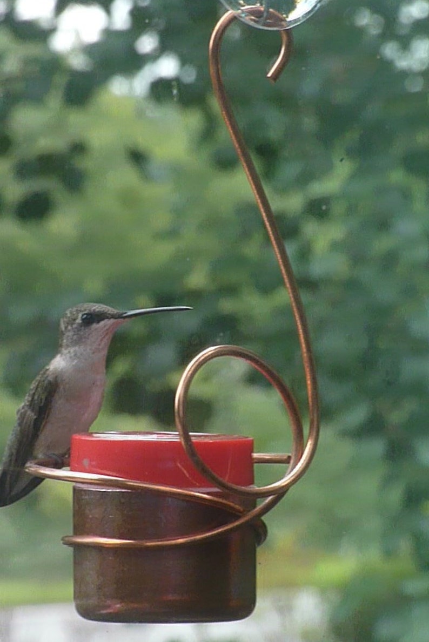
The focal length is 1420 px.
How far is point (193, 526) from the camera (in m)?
0.379
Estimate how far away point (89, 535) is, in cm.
38.3
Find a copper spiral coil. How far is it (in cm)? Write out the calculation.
Pixel: (241, 353)
Edges: (195, 542), (276, 14)
Size in pixels = √((276 - 195)² + (542 - 14)²) = 534 px
Actual size ≈ 14.6 cm
Distance = focal length · actual size / size in pixels = 1420 · 14.6 / 534 = 38.8 cm
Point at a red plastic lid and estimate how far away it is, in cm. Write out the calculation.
Pixel: (162, 458)
Edges: (70, 454), (252, 463)
Size in pixels = √((252 - 70)² + (463 - 454)²) = 182 px
Actual size ≈ 4.8 cm
Distance = focal length · actual size / size in pixels = 1420 · 4.8 / 182 = 37.5 cm
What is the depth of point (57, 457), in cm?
42.2
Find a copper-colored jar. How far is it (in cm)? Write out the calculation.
Pixel: (160, 519)
Edges: (128, 434), (189, 621)
Size in pixels = √((189 - 128)² + (621 - 434)²) = 197 px
Actual size ≈ 5.2 cm
Distance = focal length · actual size / size in pixels = 1420 · 5.2 / 197 = 37.5 cm
